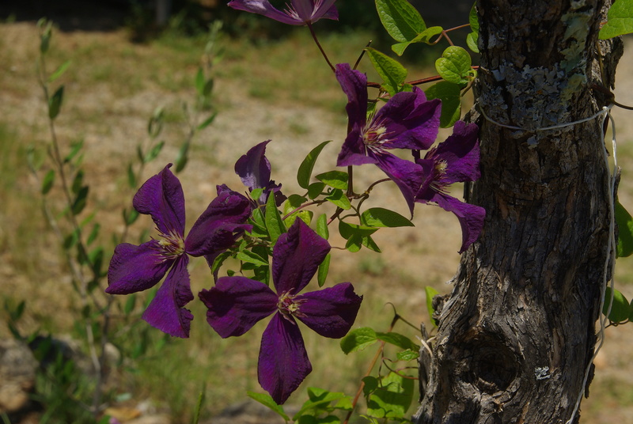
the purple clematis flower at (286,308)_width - 4 in
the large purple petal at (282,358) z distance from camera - 23 in
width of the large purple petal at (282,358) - 1 in
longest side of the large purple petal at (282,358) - 2 in
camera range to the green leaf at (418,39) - 25 in
